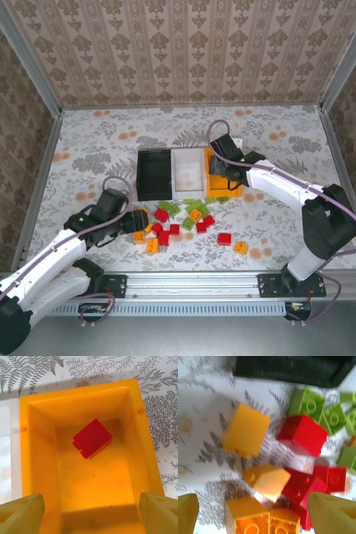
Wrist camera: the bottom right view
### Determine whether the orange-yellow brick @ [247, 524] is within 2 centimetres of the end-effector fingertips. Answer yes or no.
no

